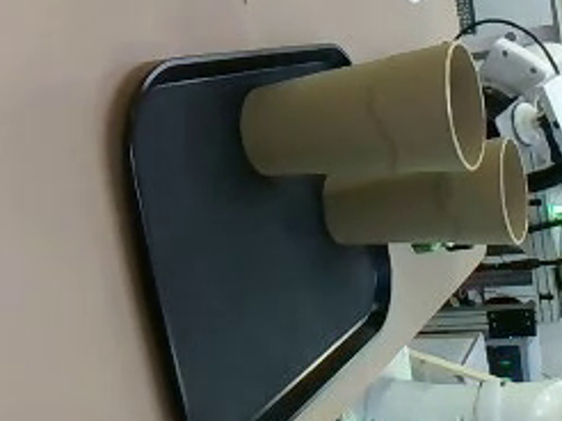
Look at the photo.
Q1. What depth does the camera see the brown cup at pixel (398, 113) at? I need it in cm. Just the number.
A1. 52.0

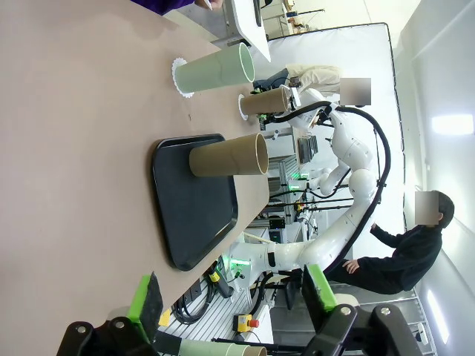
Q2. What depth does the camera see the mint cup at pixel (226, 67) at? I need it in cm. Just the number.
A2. 50.0

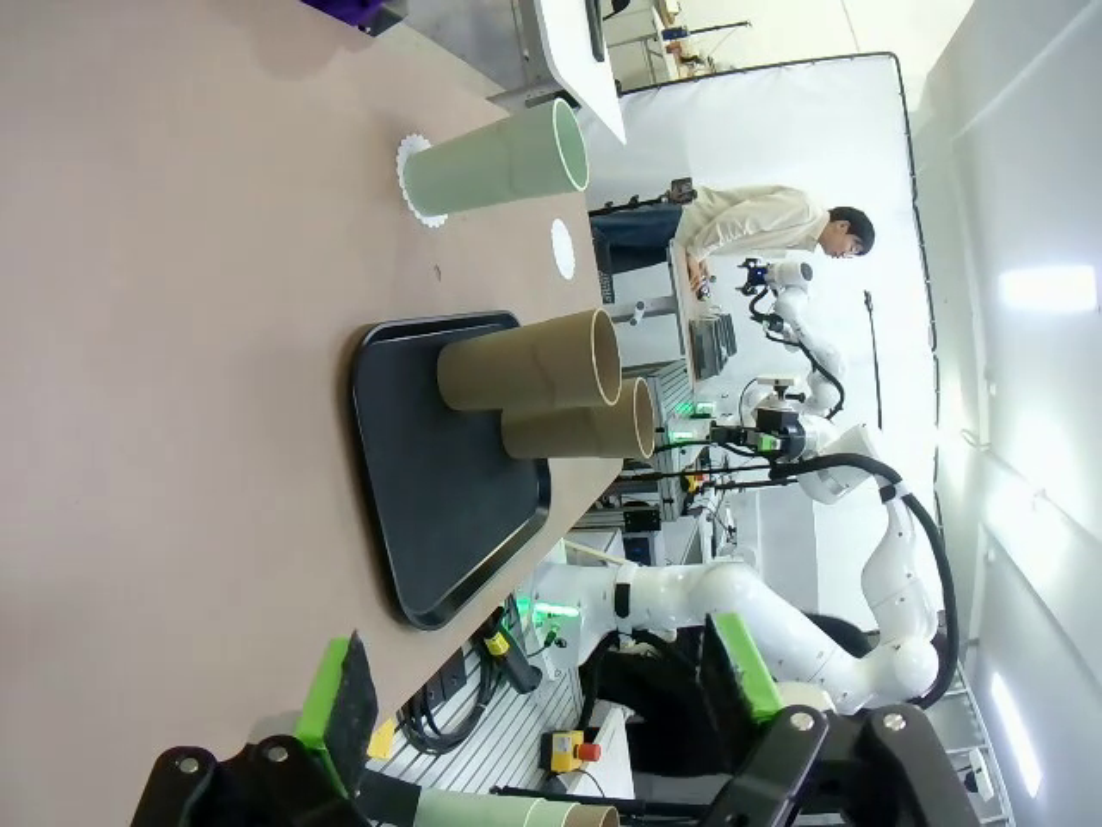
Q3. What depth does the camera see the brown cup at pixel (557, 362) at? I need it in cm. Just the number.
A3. 52.0

